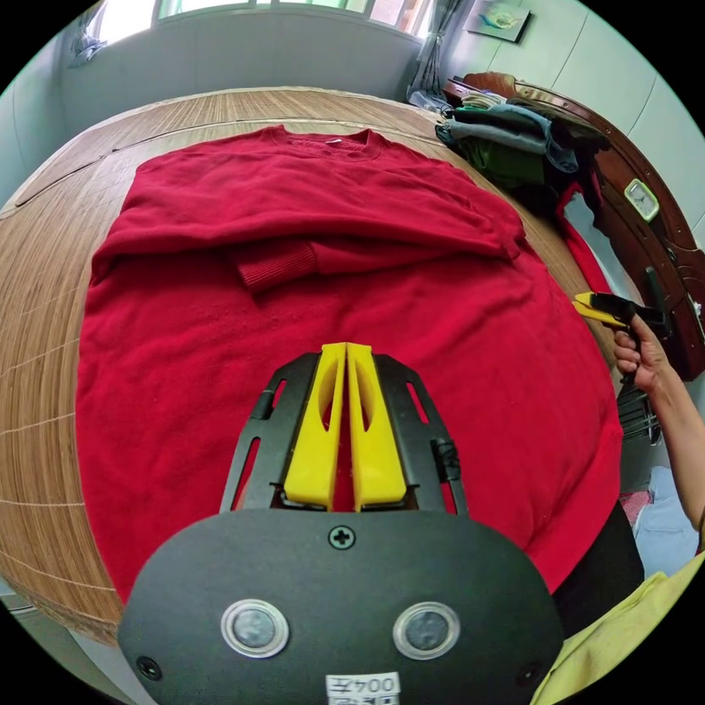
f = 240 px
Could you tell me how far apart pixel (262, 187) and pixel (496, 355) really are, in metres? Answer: About 0.313 metres.
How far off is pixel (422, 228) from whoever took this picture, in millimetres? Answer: About 244 millimetres.
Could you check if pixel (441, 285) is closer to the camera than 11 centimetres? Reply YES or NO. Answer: NO.
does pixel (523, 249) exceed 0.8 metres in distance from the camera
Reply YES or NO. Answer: NO.
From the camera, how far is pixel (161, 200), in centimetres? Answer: About 17.9 centimetres.
